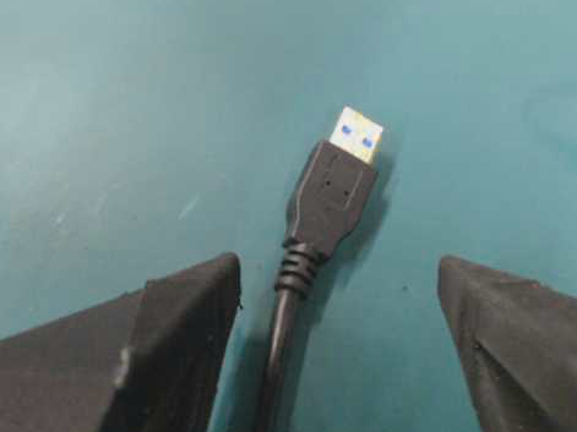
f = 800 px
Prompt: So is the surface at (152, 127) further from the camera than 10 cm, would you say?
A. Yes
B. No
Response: A.

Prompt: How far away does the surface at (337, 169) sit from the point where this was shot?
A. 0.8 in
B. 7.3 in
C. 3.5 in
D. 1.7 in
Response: B.

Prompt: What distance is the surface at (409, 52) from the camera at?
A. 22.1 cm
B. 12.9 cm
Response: A.

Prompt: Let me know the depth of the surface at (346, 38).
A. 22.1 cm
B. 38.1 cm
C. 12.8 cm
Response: A.

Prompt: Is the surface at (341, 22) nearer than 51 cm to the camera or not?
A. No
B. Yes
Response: B.

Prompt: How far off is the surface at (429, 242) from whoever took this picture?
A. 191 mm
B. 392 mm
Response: A.

